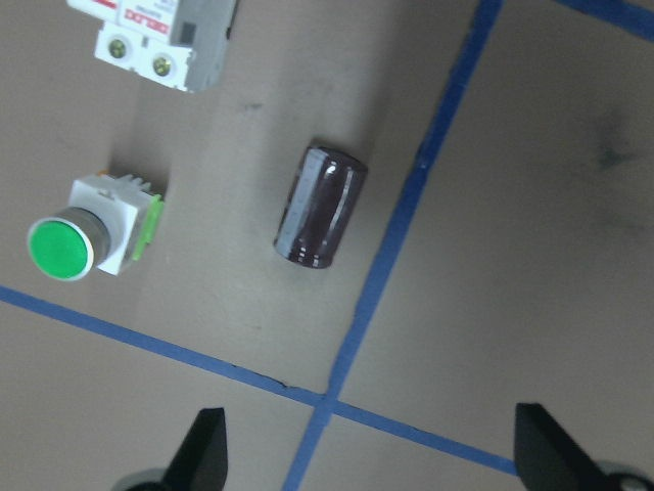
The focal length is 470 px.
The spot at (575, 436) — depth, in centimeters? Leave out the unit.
27.6

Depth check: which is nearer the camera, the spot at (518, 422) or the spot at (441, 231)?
spot at (518, 422)

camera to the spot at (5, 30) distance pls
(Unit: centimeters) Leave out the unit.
22.0

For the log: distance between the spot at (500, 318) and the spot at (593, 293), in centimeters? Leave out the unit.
4.9

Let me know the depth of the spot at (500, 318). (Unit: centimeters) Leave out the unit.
25.4

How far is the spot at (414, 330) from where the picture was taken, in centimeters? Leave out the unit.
26.0

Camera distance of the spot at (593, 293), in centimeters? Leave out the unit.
24.6

